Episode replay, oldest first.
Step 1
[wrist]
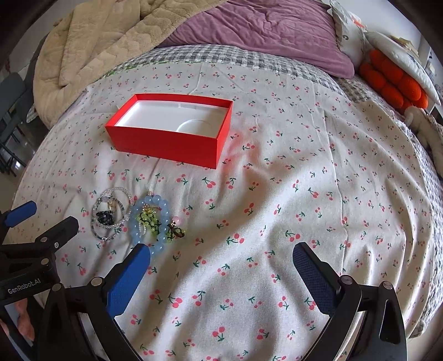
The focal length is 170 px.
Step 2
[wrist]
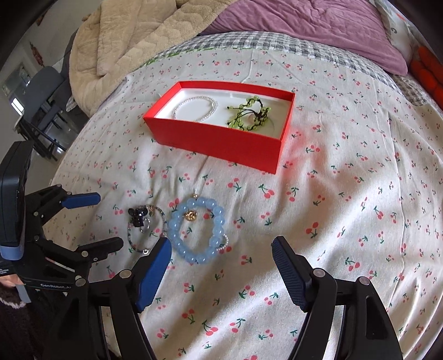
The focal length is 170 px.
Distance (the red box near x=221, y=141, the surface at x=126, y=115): 10.5 inches
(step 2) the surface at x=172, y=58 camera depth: 13.0 inches
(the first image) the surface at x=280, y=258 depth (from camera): 7.0 inches
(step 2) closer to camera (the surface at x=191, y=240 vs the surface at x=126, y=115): the surface at x=191, y=240
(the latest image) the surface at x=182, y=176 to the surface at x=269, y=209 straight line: 4.3 inches
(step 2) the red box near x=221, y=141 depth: 7.0 inches
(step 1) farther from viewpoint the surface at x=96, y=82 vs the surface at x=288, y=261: the surface at x=96, y=82
